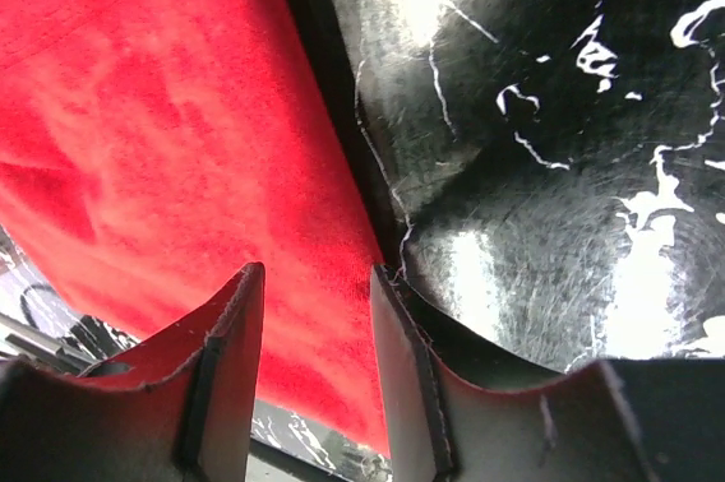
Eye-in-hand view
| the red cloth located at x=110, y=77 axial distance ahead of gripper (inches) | 2 |
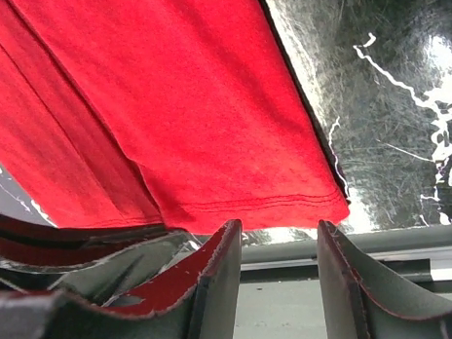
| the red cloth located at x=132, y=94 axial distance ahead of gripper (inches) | 4 |
